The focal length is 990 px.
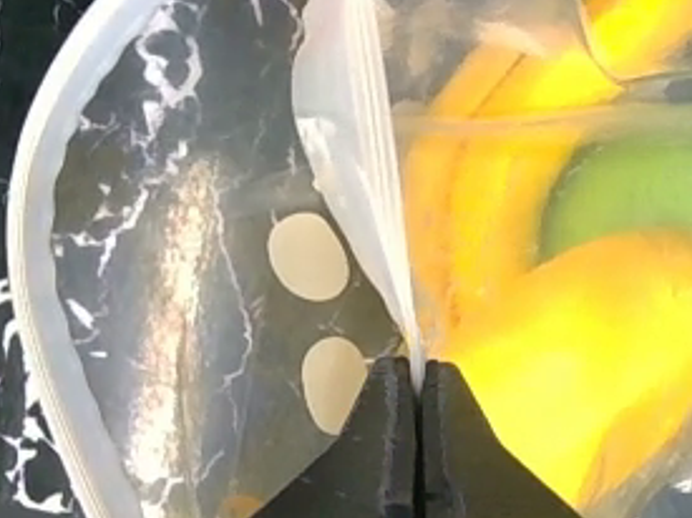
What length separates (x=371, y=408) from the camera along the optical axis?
0.122 meters

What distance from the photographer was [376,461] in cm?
10.3

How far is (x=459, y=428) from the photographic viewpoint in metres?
0.112

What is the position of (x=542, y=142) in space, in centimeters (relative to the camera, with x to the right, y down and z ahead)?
(5.6, -3.3, 27.8)

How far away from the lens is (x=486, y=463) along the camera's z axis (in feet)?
0.331

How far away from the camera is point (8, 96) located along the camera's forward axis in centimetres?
37.6

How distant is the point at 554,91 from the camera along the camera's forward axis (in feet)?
0.928

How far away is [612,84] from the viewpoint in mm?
285

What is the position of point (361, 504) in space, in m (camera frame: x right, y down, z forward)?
(0.002, 0.023, 0.092)

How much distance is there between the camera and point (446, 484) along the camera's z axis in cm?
9.6

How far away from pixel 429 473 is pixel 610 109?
0.673ft

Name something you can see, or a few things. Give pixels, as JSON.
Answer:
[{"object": "zip-top bag", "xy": [247, 275]}, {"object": "whitish zipper", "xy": [36, 222]}, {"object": "yellow oval fruit", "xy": [610, 360]}]
